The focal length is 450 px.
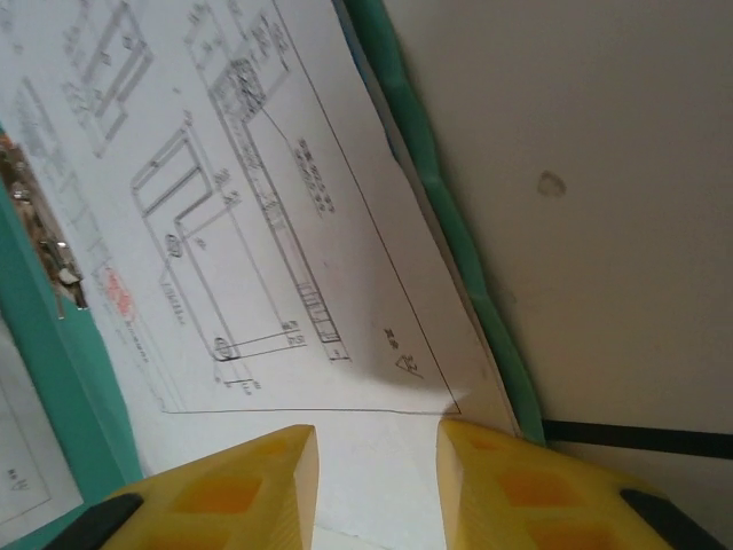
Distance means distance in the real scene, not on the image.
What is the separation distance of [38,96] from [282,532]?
0.625 feet

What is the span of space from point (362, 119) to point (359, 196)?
1.4 cm

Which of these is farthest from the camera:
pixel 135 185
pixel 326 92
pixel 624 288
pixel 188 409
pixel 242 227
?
pixel 188 409

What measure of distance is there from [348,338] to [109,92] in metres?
0.107

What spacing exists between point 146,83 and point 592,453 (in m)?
0.135

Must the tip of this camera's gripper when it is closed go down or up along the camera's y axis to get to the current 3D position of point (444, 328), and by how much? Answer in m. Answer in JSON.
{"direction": "up", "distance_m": 0.025}

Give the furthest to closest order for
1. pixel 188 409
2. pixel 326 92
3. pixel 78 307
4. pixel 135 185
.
pixel 78 307
pixel 188 409
pixel 135 185
pixel 326 92

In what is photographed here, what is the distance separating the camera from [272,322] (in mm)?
122

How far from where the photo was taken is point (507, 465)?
0.070 meters

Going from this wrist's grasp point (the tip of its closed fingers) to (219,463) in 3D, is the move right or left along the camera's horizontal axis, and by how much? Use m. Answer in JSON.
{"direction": "left", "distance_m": 0.026}

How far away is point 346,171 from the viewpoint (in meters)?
0.086

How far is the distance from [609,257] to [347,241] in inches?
1.90

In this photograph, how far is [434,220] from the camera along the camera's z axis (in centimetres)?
7.7

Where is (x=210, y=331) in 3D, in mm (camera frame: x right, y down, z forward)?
(-51, 17, 147)

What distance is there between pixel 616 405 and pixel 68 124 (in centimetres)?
19.0

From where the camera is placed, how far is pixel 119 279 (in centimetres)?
18.1

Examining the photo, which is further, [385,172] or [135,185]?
[135,185]

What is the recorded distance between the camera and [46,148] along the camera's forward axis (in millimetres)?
185

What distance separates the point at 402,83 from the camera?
0.237 ft

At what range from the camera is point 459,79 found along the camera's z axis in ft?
0.221

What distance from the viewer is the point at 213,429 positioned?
17.3 cm

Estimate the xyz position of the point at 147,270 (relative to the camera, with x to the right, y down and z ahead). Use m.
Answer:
(-0.079, -0.003, 0.162)

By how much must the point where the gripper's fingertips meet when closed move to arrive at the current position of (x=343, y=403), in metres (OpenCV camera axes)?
(-0.008, -0.004, 0.020)

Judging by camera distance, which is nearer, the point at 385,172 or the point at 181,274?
the point at 385,172

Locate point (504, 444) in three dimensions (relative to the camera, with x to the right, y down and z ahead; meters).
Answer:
(0.024, 0.028, 0.077)

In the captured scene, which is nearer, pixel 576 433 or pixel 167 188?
pixel 576 433

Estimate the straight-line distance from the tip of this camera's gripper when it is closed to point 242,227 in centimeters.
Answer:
6.2
